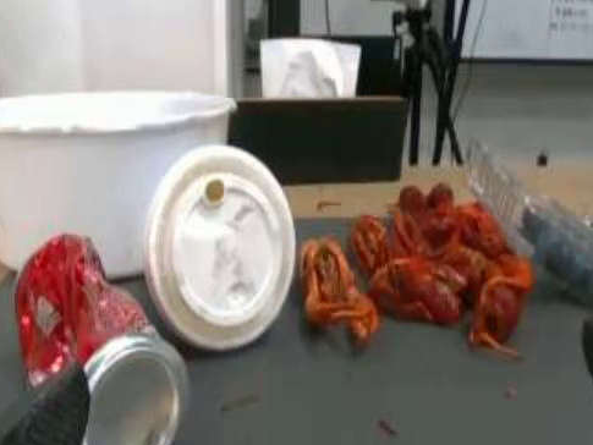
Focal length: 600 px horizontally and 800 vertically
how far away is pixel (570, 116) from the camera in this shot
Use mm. 2862 millimetres
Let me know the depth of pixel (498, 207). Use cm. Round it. 47 centimetres
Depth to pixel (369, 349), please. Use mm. 361 millimetres
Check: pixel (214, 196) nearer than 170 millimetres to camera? No
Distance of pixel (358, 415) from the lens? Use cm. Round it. 30 centimetres
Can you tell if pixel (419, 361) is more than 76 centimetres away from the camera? No
